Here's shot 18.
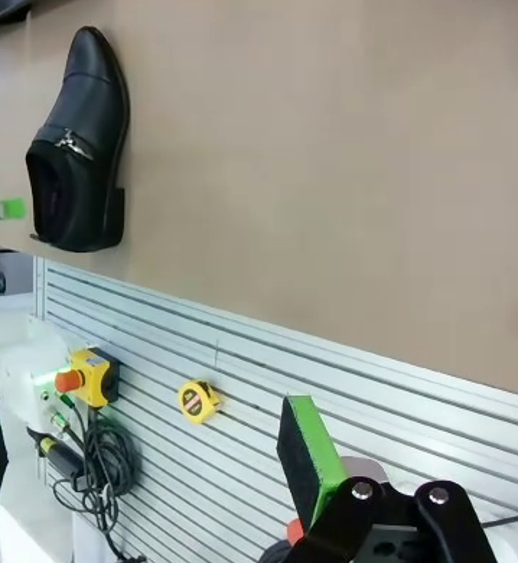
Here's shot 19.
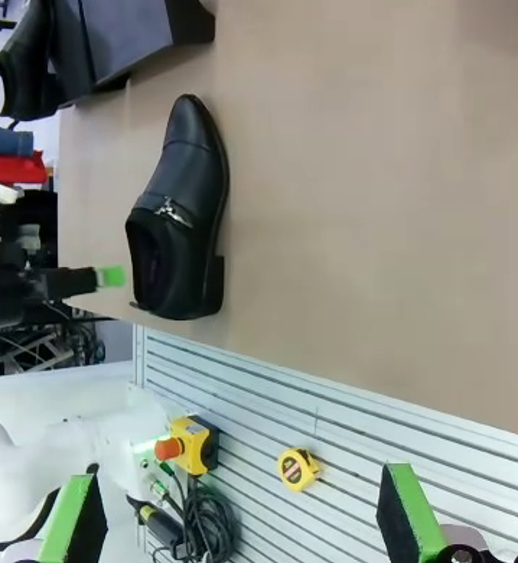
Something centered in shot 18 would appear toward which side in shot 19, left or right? right
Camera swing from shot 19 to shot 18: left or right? right
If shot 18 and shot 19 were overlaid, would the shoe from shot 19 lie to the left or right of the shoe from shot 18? right
